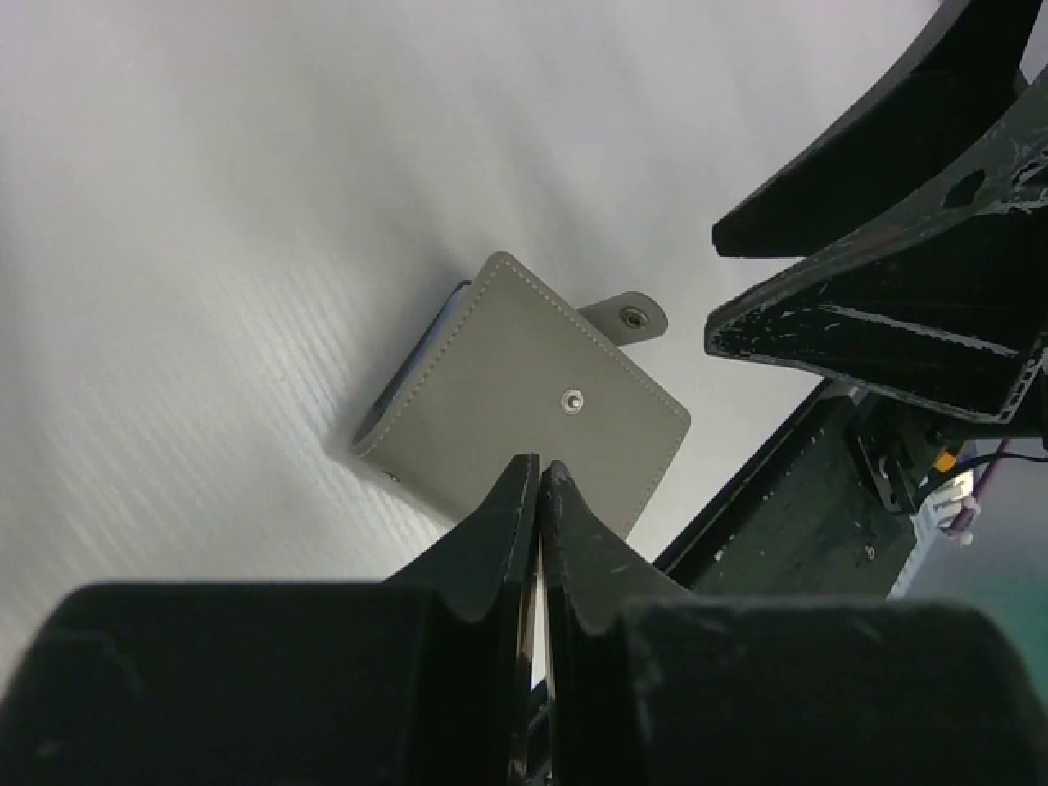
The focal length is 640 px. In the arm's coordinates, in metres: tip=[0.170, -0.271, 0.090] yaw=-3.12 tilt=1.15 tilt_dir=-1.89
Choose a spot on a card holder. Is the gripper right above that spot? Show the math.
Card holder: at (524, 395)
Where the gripper would land: (423, 481)
Gap right in the image ≈ 0.030 m
Gap up in the image ≈ 0.028 m
Image right, in the arm's axes = (cos(yaw), sin(yaw)) = (cos(-3.12), sin(-3.12)) = (-1.000, -0.022)
Image up, in the arm's axes = (-sin(yaw), cos(yaw)) = (0.022, -1.000)
Move = gap right * image right + gap up * image up = 0.030 * (-1.000, -0.022) + 0.028 * (0.022, -1.000) = (-0.029, -0.029) m
Goal = tip + move = (0.170, -0.271) + (-0.029, -0.029) = (0.141, -0.300) m
Length of the move = sqrt((-0.029)^2 + (-0.029)^2) = 0.041 m
Lined up (within 0.02 m)? 0.041 >= 0.02, so no
